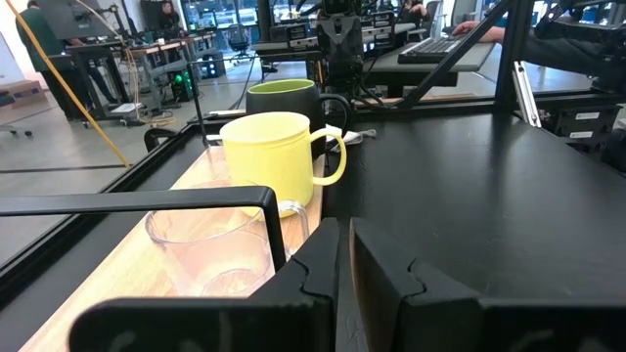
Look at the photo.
The Euclidean distance from the gripper fingertips to the yellow mug near (275, 157) is 192 millimeters.
